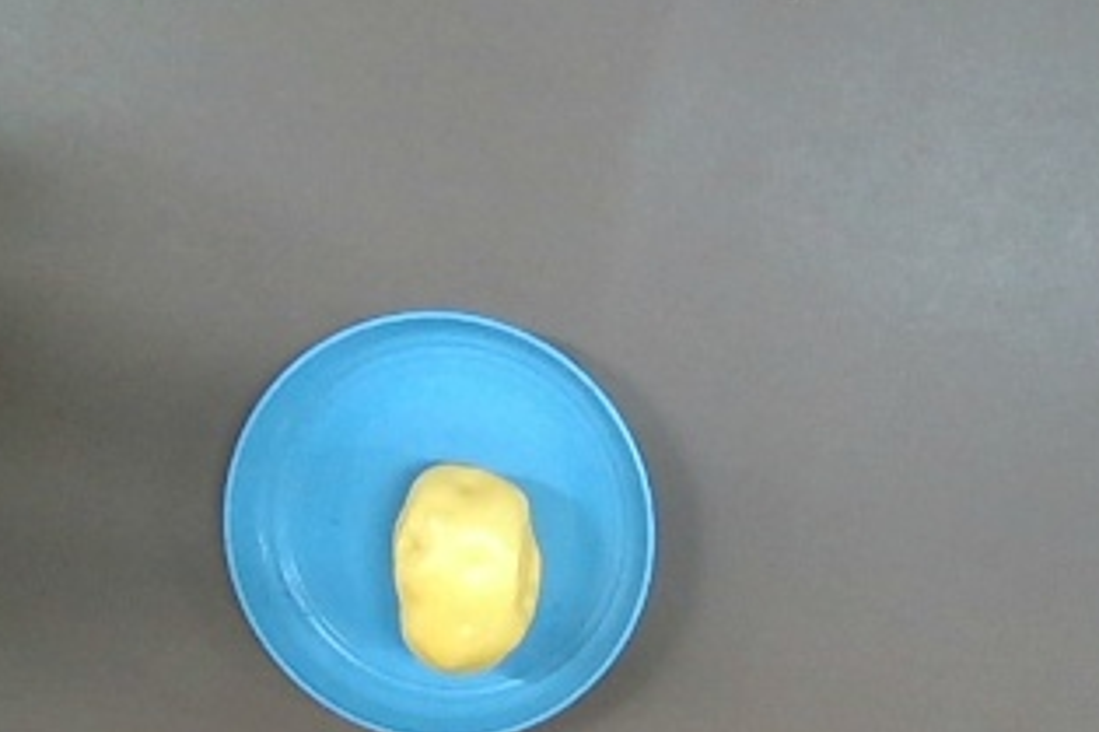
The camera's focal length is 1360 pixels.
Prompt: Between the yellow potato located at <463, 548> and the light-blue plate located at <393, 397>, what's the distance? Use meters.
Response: approximately 0.088m

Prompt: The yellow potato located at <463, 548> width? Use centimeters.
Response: approximately 6.4cm

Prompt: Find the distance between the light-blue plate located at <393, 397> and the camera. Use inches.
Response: approximately 24.5in

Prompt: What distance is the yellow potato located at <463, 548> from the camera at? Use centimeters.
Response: approximately 58.2cm

